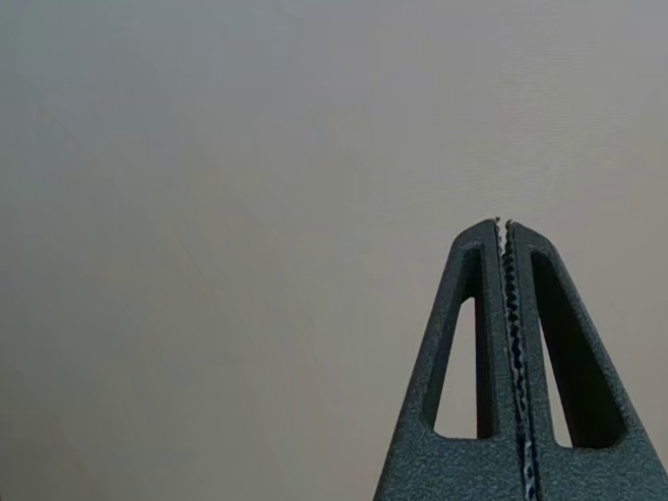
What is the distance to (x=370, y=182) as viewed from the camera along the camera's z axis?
567 millimetres

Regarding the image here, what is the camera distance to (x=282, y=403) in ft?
2.268

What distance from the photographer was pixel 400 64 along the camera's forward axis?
51.9 centimetres

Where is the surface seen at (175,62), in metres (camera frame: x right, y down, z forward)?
(-0.122, -0.148, 0.549)

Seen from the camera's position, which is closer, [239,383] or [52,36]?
[52,36]

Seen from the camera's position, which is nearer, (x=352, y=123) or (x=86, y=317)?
(x=352, y=123)

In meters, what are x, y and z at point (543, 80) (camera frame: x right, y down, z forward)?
(0.165, -0.134, 0.505)

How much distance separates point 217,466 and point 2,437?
0.234 metres

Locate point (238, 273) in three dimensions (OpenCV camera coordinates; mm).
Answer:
(-86, 22, 629)

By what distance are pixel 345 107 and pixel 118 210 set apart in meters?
0.227

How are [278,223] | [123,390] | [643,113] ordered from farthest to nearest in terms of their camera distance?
[123,390]
[278,223]
[643,113]

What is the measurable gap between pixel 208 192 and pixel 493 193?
9.69 inches

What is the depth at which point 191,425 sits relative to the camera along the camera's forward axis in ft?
2.375

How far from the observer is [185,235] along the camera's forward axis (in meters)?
0.618

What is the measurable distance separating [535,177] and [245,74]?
0.819 ft

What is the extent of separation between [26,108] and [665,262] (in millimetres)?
561

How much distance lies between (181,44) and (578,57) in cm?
30.8

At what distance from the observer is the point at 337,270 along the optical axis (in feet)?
2.002

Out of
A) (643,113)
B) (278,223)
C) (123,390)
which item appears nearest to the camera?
(643,113)

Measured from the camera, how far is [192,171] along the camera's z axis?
58.9 cm

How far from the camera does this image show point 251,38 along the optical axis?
53.0cm

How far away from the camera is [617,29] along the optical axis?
47.9 centimetres

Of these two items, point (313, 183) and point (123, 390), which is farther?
point (123, 390)
